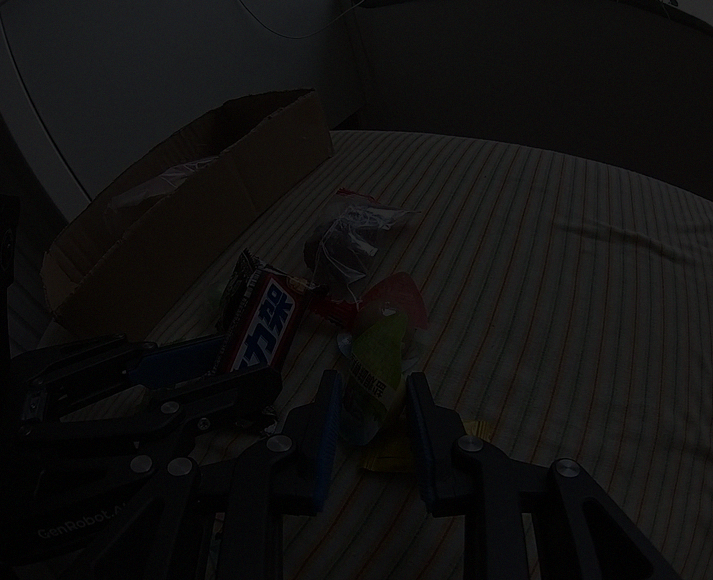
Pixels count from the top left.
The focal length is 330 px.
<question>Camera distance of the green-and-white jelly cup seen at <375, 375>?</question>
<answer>About 108 millimetres</answer>
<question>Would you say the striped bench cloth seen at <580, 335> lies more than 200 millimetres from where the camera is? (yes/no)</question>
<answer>No</answer>
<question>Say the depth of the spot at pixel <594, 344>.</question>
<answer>About 117 millimetres</answer>
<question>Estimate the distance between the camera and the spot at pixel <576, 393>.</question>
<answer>About 107 millimetres</answer>
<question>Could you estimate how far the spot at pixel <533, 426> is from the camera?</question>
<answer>About 105 millimetres</answer>
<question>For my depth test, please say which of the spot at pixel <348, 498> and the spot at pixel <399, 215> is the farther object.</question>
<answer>The spot at pixel <399, 215></answer>
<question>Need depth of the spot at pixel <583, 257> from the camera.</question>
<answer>About 145 millimetres</answer>
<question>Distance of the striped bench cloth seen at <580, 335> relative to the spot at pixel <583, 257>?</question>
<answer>About 50 millimetres</answer>
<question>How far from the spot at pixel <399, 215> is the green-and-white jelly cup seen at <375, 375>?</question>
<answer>About 104 millimetres</answer>
